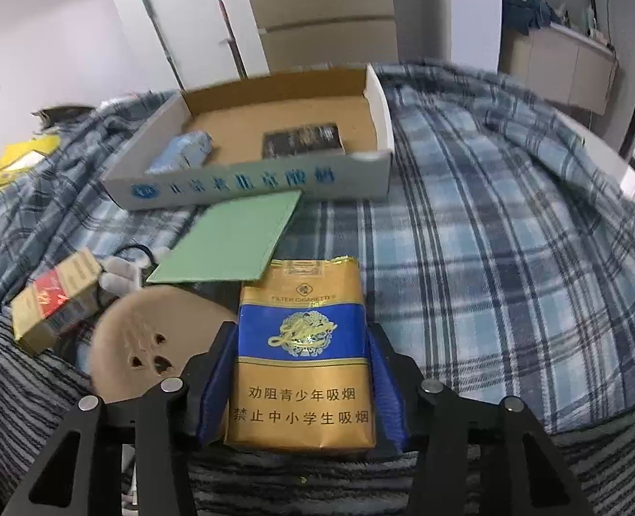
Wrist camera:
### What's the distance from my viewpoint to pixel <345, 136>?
Roughly 10.0 inches.

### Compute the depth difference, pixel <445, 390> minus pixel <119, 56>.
About -73.3 inches.

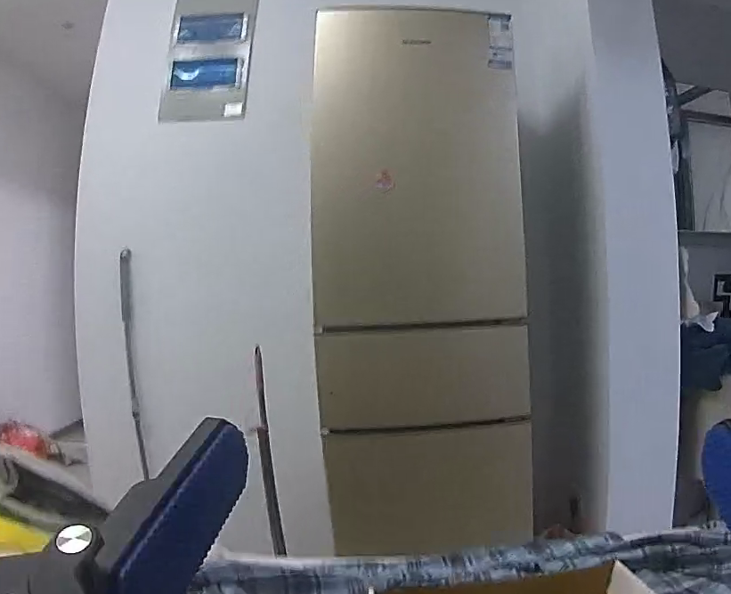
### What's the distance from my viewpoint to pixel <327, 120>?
Roughly 50.8 inches.

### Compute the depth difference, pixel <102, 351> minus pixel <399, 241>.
About 19.2 inches.

